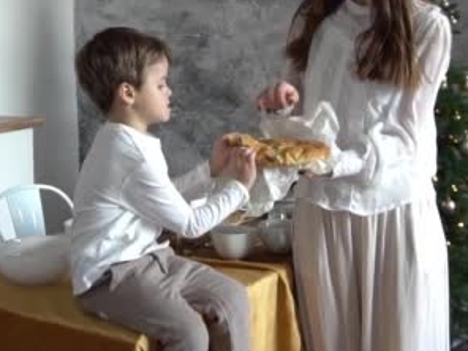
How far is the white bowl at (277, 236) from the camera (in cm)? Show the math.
Edges: (275, 219), (275, 253)
Real span: about 8.7 cm
Span in pixels = 253 - 219 = 34 px
Focal length: about 690 px
Depth = focal length * real span / span in pixels = 690 * 8.7 / 34 = 176.6 cm
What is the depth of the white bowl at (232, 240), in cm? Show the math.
Edges: (211, 241), (254, 241)
Real span: about 11.1 cm
Span in pixels = 254 - 211 = 43 px
Depth = focal length * real span / span in pixels = 690 * 11.1 / 43 = 178.1 cm
